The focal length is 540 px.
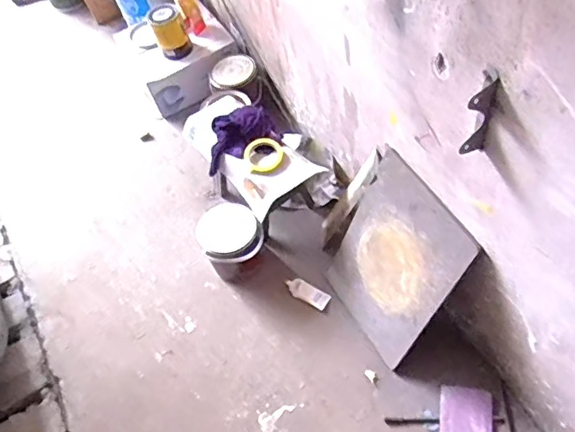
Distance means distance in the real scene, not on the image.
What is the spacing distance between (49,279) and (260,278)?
0.628 meters

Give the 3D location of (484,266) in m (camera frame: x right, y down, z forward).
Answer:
(0.398, 0.102, 1.073)

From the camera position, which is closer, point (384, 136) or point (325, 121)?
point (384, 136)

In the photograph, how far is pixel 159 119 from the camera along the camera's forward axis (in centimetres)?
192.1

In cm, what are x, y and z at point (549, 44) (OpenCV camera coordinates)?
(31.3, -20.5, 63.3)

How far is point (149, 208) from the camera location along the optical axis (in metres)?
1.722

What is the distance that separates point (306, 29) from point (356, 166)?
373 mm

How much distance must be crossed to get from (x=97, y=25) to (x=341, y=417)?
1946mm

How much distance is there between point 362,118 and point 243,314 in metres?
0.602

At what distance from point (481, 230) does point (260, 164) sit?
62.0 centimetres

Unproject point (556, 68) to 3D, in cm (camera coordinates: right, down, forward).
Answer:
(32.6, -17.8, 63.9)

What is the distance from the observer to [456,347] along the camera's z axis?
4.237 ft

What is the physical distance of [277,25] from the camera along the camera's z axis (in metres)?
1.510

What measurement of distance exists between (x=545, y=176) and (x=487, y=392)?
2.243 ft

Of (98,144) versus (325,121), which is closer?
(325,121)

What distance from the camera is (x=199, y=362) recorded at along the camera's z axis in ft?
4.619

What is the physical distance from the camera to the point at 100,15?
7.770ft

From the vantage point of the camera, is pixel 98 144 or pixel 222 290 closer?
pixel 222 290

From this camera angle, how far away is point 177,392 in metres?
1.376

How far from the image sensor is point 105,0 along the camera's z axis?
233.3 cm

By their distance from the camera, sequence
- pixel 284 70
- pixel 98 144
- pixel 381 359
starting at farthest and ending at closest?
pixel 98 144 > pixel 284 70 > pixel 381 359

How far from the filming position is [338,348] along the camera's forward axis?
136.8cm

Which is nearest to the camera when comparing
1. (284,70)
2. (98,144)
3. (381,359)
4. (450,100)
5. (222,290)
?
(450,100)
